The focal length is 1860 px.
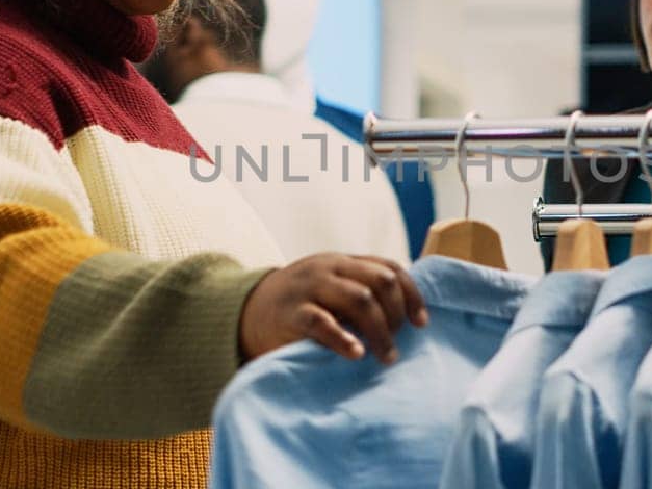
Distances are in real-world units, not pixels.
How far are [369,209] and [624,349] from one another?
1.92 metres

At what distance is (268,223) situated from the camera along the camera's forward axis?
9.41 feet

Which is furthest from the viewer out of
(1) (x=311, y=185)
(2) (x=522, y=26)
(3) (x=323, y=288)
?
(2) (x=522, y=26)

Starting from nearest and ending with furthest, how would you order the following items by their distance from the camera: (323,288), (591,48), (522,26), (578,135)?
(323,288) → (578,135) → (591,48) → (522,26)

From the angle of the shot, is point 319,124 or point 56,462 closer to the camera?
point 56,462

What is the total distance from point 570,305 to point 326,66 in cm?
637

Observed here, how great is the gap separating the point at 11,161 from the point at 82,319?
15 centimetres

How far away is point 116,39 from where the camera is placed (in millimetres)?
1354

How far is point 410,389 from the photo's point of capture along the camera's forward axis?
3.39 ft

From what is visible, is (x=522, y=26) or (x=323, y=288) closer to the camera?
(x=323, y=288)

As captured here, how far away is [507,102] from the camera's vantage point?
9.86 meters

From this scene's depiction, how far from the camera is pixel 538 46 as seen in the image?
9.69 metres

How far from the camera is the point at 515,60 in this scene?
383 inches

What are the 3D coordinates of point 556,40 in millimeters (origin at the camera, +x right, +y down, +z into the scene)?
(1210, -1071, 9684)

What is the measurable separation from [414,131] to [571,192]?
0.67m

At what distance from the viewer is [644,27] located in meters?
2.12

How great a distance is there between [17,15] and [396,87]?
20.1ft

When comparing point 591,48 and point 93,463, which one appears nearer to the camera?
point 93,463

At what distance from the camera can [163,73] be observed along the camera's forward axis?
11.2ft

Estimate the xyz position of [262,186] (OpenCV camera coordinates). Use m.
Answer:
(-0.10, -0.09, 2.87)

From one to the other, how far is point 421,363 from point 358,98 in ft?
20.7

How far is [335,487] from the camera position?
102 cm

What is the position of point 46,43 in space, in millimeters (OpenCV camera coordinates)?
(-191, -138, 1282)
